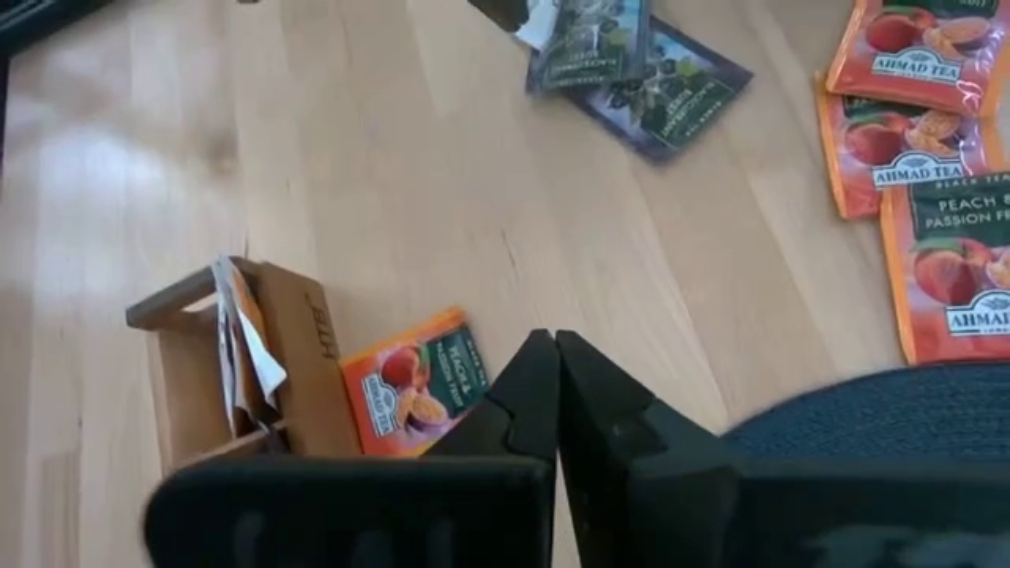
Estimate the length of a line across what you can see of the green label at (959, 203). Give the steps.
Actual size ~ 2.4 cm
Opposite edges: (959, 179), (959, 235)
Apparent size = 235 - 179 = 56 px
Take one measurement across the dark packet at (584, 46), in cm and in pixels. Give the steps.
Actual size ~ 5.5 cm
Opposite edges: (546, 46), (646, 46)
Apparent size = 646 - 546 = 100 px
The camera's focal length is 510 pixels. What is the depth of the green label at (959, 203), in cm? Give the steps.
Distance = focal length * actual size / apparent size = 510 * 2.4 / 56 = 21.9 cm
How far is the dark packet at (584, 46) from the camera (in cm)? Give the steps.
Distance = focal length * actual size / apparent size = 510 * 5.5 / 100 = 28.1 cm
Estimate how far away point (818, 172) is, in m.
0.236
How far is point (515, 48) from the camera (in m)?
0.304
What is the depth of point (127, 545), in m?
0.294
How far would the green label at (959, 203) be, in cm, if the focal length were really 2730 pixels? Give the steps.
Distance = focal length * actual size / apparent size = 2730 * 2.4 / 56 = 117.0 cm
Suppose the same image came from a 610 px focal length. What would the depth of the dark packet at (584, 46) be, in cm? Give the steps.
Distance = focal length * actual size / apparent size = 610 * 5.5 / 100 = 33.5 cm
